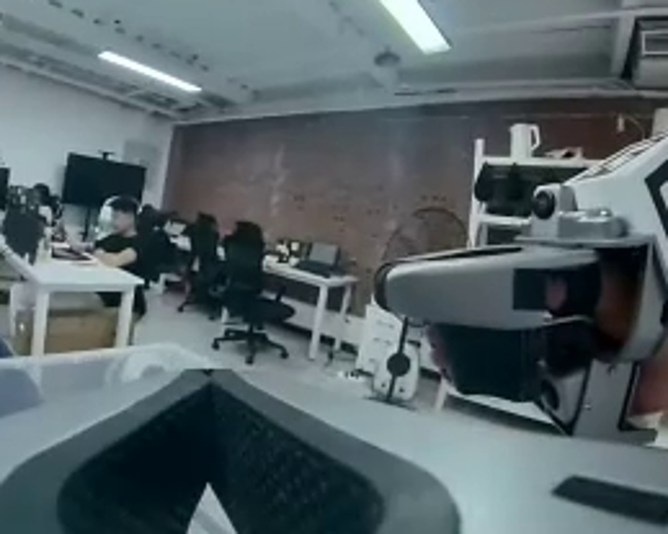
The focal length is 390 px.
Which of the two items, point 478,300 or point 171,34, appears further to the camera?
point 171,34

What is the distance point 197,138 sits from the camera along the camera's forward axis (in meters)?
5.047

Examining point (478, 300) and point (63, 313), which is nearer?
point (478, 300)

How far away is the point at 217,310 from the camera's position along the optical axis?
15.095ft

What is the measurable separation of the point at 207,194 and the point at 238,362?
2589mm

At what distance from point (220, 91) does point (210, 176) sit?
1201mm

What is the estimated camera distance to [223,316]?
13.947 ft

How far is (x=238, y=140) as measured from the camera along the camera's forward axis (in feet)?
15.466

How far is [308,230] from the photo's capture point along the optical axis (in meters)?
4.267

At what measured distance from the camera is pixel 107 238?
2343 mm

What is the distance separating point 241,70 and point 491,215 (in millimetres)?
3052

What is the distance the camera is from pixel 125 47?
301.9 cm

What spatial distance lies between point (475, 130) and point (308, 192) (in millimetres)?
1816

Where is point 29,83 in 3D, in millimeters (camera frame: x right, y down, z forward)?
(-3728, -2214, 3463)

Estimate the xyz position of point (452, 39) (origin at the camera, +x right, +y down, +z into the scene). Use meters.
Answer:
(1.108, -1.827, 3.031)

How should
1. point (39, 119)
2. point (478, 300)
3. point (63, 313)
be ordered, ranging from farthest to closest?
point (39, 119)
point (63, 313)
point (478, 300)

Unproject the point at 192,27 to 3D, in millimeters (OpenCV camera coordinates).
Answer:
(-1195, -2186, 2929)

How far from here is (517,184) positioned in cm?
282.2

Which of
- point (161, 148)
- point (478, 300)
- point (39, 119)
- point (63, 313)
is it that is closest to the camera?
point (478, 300)

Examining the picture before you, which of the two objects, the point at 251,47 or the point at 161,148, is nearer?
the point at 251,47

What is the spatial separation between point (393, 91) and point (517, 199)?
169.8 centimetres

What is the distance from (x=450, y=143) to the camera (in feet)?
11.844

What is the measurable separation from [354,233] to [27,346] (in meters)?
3.090
